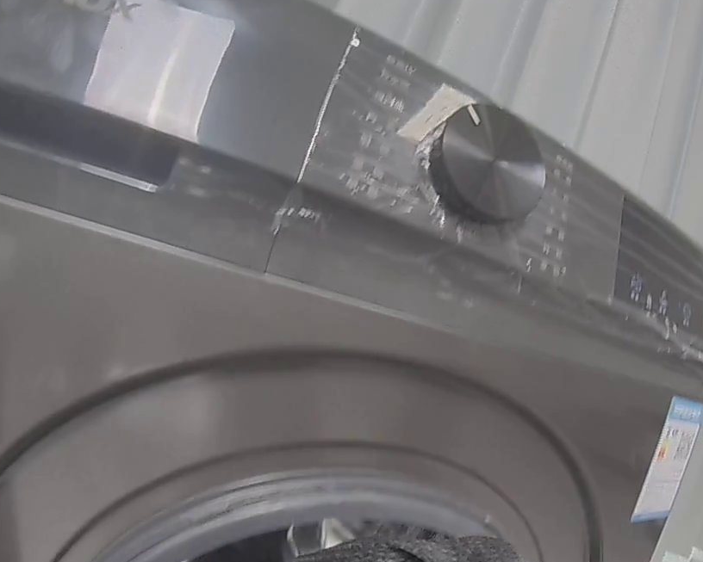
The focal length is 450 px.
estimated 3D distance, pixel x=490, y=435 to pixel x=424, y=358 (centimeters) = 7.2
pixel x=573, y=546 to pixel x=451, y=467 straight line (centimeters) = 14.2
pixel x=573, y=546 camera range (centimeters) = 27.0
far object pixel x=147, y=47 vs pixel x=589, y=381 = pixel x=589, y=381
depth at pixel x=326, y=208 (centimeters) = 19.3
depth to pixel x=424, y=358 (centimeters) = 21.6
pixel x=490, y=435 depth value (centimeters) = 24.1
